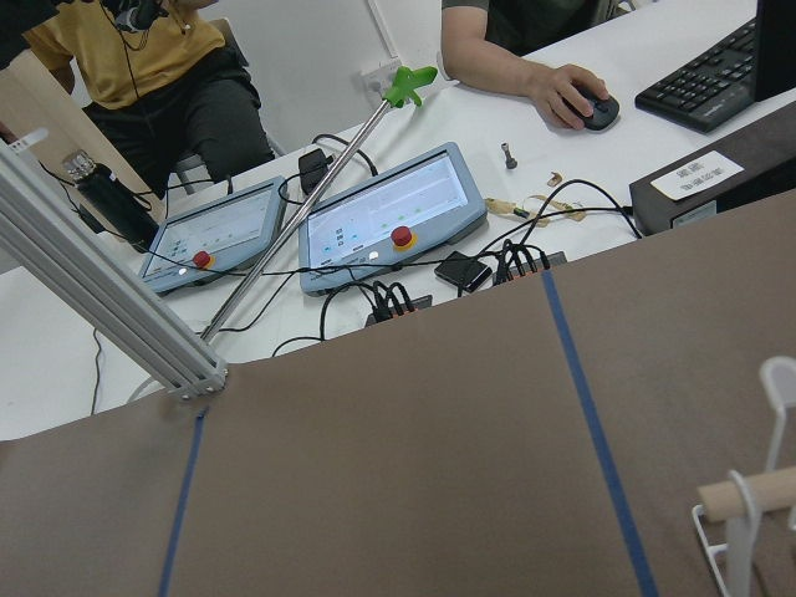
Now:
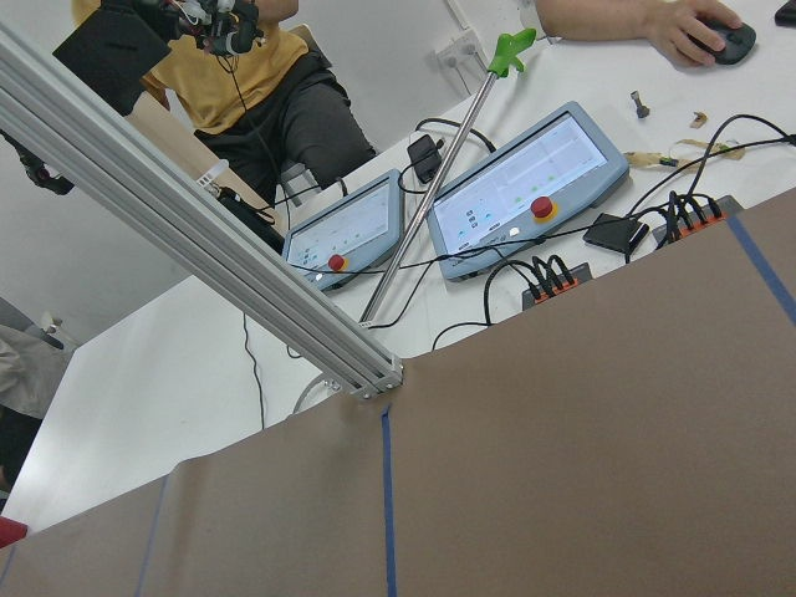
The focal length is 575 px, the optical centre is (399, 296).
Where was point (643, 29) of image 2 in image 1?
[527, 87]
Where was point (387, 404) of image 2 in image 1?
[205, 407]
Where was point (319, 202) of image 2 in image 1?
[203, 196]
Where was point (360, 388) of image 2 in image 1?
[179, 388]
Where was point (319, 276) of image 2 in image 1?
[182, 271]
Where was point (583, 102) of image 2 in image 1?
[462, 145]
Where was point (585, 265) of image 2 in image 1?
[428, 297]
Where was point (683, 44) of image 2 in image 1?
[558, 106]
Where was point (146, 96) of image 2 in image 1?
[28, 54]
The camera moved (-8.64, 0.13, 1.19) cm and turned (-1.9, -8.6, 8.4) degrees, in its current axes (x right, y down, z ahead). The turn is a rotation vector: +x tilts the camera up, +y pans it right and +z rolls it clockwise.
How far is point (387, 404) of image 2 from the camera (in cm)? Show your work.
Match in image 1: (205, 407)
Lens distortion: small
Without the rotation = (205, 407) rotated by (1.9, 8.6, -8.4) degrees = (314, 404)
Parallax in x = 314 - 387 = -73 px
Pixels from centre = 314 - 399 = -85 px
Depth = (focal length · move right - pixels from centre · move ahead) / parallax = (575 · (-8.64) - (-85) · 1.19) / (-73) = (-4968 - (-101.15)) / (-73) = -4866.85 / (-73) = 66.7 cm
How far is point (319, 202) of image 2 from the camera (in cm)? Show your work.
Match in image 1: (203, 196)
Lens distortion: small
Without the rotation = (203, 196) rotated by (1.9, 8.6, -8.4) degrees = (281, 203)
Parallax in x = 281 - 319 = -38 px
Pixels from centre = 281 - 399 = -118 px
Depth = (focal length · move right - pixels from centre · move ahead) / parallax = (575 · (-8.64) - (-118) · 1.19) / (-38) = (-4968 - (-140.42)) / (-38) = -4827.58 / (-38) = 127.0 cm
